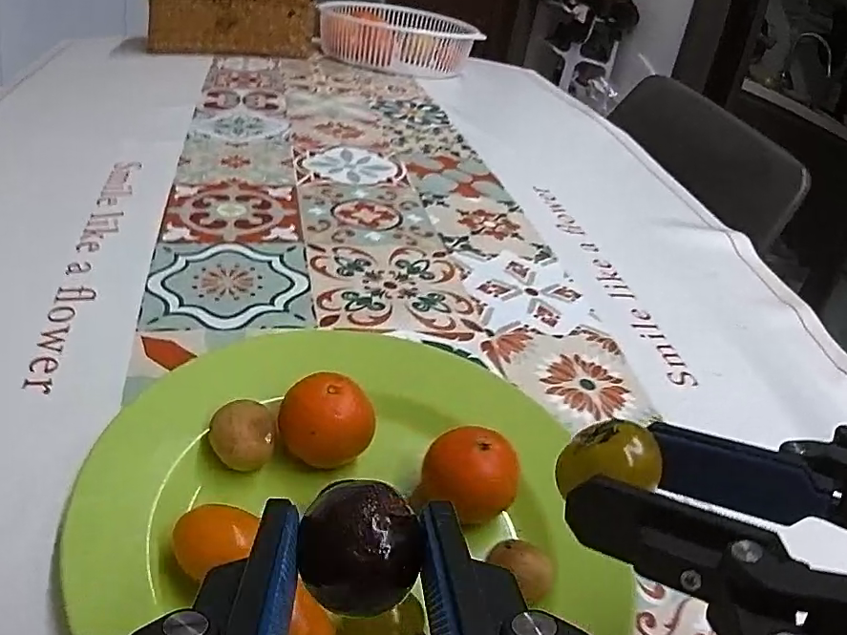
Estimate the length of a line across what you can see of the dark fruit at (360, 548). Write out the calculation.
Real span ≈ 2.7 cm
Edge pixels: (352, 615), (369, 480)
Span in the image = sqrt((369 - 352)^2 + (615 - 480)^2) = 136 px
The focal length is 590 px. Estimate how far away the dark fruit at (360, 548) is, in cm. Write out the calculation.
Distance = focal length * real span / span in the image = 590 * 2.7 / 136 = 11.7 cm
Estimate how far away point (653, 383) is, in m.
0.330
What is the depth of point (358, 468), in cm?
24.7
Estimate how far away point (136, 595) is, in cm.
18.0
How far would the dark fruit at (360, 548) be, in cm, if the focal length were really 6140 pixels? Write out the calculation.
Distance = focal length * real span / span in the image = 6140 * 2.7 / 136 = 121.9 cm
